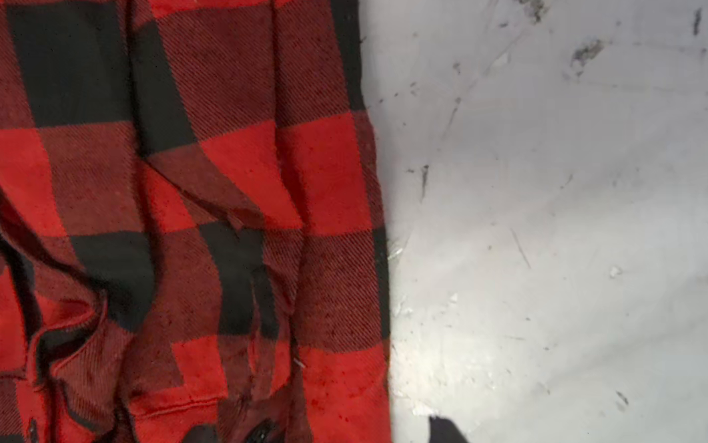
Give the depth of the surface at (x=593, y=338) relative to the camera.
16.7 centimeters
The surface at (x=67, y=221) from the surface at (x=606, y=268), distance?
19.0 centimeters
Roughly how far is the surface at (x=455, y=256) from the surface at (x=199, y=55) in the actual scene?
11.1 centimeters
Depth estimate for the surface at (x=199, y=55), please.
14.2 centimeters
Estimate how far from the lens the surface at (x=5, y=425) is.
17.7 centimeters
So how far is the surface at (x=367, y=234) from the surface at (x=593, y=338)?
8.5 centimeters
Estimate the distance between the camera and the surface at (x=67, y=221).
15.5 centimeters
